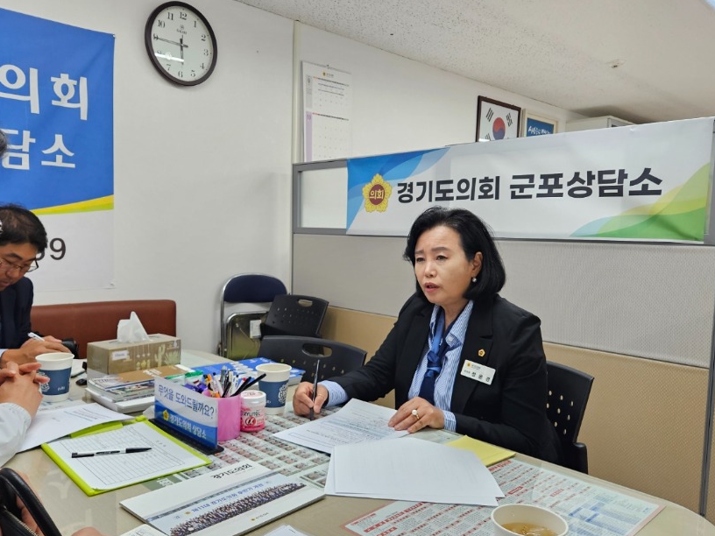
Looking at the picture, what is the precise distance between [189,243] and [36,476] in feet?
7.84

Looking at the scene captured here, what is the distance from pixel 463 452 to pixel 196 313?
248cm

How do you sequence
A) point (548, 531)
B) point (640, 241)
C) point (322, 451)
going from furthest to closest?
point (640, 241) → point (322, 451) → point (548, 531)

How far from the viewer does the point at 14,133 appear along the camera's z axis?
260 cm

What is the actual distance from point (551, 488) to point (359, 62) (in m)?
3.70

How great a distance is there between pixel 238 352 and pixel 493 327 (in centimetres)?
227

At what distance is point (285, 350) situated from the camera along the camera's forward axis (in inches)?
84.8

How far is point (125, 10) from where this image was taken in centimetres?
297

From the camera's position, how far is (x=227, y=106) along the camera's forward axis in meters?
3.46

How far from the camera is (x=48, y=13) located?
2696 mm

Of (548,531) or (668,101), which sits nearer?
(548,531)

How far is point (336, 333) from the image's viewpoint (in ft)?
11.2

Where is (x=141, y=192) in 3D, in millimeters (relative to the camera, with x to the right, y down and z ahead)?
(-1229, -430, 3084)

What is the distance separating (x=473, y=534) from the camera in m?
0.92

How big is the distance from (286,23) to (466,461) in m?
3.34

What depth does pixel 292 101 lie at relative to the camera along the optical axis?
3.82 meters

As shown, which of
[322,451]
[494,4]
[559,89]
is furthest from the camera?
[559,89]

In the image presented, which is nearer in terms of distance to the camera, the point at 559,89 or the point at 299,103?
the point at 299,103

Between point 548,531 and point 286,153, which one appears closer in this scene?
point 548,531

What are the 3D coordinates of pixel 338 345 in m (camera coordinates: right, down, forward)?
(-0.07, 0.30, 2.12)

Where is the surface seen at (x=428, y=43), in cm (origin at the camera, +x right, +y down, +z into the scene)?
(53, -168, 422)

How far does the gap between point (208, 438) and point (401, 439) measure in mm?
457

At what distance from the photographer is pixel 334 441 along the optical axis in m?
1.30
